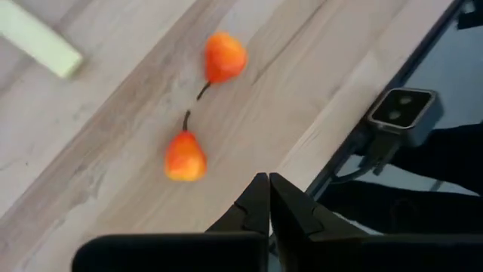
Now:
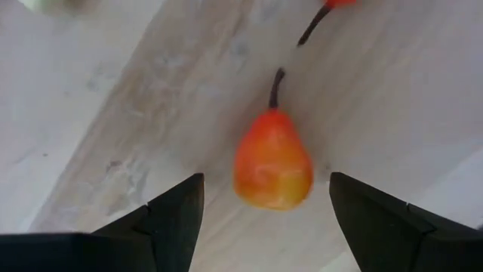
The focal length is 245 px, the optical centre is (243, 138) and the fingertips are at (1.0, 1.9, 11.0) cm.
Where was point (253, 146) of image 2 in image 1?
[176, 147]
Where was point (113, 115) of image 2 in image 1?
[87, 134]
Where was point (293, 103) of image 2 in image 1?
[195, 129]
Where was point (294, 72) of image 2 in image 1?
[195, 113]
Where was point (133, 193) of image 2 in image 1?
[92, 189]
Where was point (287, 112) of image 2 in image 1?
[192, 133]
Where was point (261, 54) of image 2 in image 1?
[178, 103]
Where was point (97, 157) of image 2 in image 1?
[69, 164]
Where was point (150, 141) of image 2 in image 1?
[109, 152]
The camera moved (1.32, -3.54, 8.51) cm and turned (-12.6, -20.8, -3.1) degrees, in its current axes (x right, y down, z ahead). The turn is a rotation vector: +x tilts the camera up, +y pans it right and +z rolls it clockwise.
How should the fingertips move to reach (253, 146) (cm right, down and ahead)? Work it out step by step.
Match in image 1: (176, 147)
Lens distortion: small
Corrected for the turn = (176, 147) rotated by (12.6, 20.8, 3.1) degrees = (268, 91)
Shift in y = 91 - 146 = -55 px
Pixels from centre = 91 - 138 = -47 px
Depth = (focal length × move down - pixels from centre × move ahead) / shift = (245 × (-3.54) - (-47) × 8.51) / (-55) = (-867.3 - (-399.97)) / (-55) = -467.33 / (-55) = 8.5 cm
Right of the camera = (x - centre x) × depth / focal length = (253 - 243) × 8.5 / 245 = 0.3 cm
Down from the camera = (y - centre y) × depth / focal length = (146 - 138) × 8.5 / 245 = 0.3 cm
Offset = (right, down, depth) - fingertips = (0.3, 0.3, 8.5) - (1.0, 1.9, 11.0) = (-0.7, -1.6, -2.5) cm
If I closed now, would that point be between the fingertips? no
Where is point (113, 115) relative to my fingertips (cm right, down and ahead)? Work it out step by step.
Match in image 1: (87, 134)
Lens distortion: small
Corrected for the turn = (87, 134) rotated by (12.6, 20.8, 3.1) degrees = (192, 78)
Shift in x = 192 - 113 = 79 px
Pixels from centre = 192 - 243 = -51 px
Depth = (focal length × move right - pixels from centre × move ahead) / shift = (245 × 1.32 - (-51) × 8.51) / 79 = (323.4 - (-434.01)) / 79 = 757.41 / 79 = 9.6 cm
Right of the camera = (x - centre x) × depth / focal length = (113 - 243) × 9.6 / 245 = -5.1 cm
Down from the camera = (y - centre y) × depth / focal length = (115 - 138) × 9.6 / 245 = -0.9 cm
Offset = (right, down, depth) - fingertips = (-5.1, -0.9, 9.6) - (1.0, 1.9, 11.0) = (-6.1, -2.8, -1.4) cm
If I closed now, would that point be between the fingertips? no
